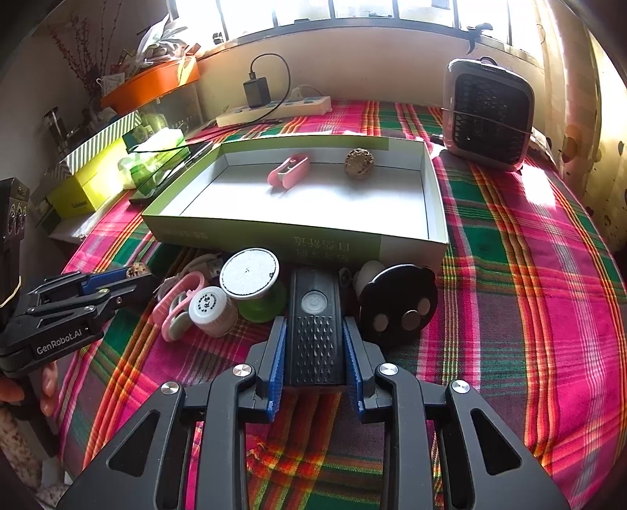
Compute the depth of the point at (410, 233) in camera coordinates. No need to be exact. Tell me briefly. The depth of the point at (410, 233) is 17 centimeters.
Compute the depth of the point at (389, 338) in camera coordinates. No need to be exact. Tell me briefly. The depth of the point at (389, 338) is 12 centimeters.
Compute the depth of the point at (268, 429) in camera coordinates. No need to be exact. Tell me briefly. The depth of the point at (268, 429) is 10 centimeters.
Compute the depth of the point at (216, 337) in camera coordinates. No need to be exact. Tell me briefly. The depth of the point at (216, 337) is 14 centimeters.
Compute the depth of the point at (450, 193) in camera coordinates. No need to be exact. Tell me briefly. The depth of the point at (450, 193) is 20 centimeters.
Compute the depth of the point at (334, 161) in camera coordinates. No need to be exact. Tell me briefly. The depth of the point at (334, 161) is 24 centimeters.
